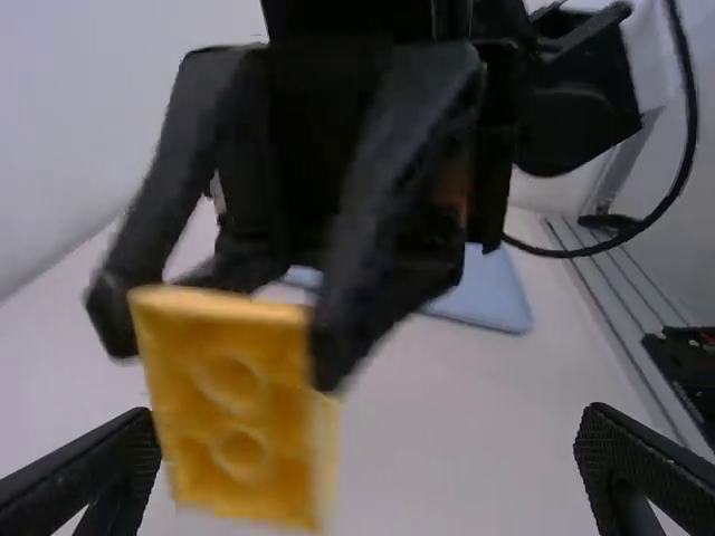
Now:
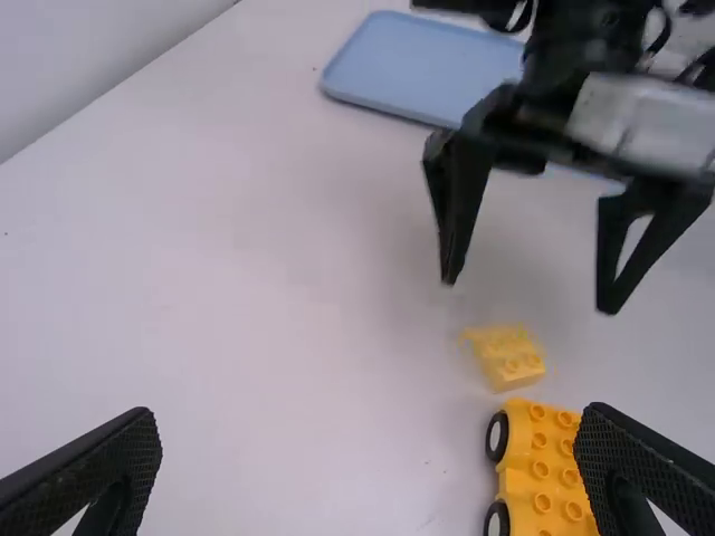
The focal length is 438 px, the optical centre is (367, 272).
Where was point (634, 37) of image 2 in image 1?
moved
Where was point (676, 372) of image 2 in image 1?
[572, 514]
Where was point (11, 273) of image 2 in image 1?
out of view
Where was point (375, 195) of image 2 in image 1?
hidden
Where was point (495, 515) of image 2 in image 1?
out of view
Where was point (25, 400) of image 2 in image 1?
out of view
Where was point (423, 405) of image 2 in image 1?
out of view
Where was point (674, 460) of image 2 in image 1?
on the gripper
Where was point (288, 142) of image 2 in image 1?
hidden
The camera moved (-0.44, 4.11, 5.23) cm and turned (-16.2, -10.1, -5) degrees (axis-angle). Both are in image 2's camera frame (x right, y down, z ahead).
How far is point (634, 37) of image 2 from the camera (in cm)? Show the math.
Match in image 1: it moved, so can't triangulate
Estimated depth ≈ 19.0 cm
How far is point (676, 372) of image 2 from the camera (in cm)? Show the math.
Match in image 1: (572, 514)
Lens distortion: small
Without the rotation = (572, 514) rotated by (16.2, 10.1, 5) degrees = (627, 404)
Parallax in x = 627 - 676 = -49 px
Pixels from centre = 627 - 367 = 260 px
Depth = (focal length · move right - pixels from centre · move ahead) / parallax = (438 · (-0.44) - 260 · 5.23) / (-49) = (-192.72 - 1359.8) / (-49) = -1552.52 / (-49) = 31.7 cm
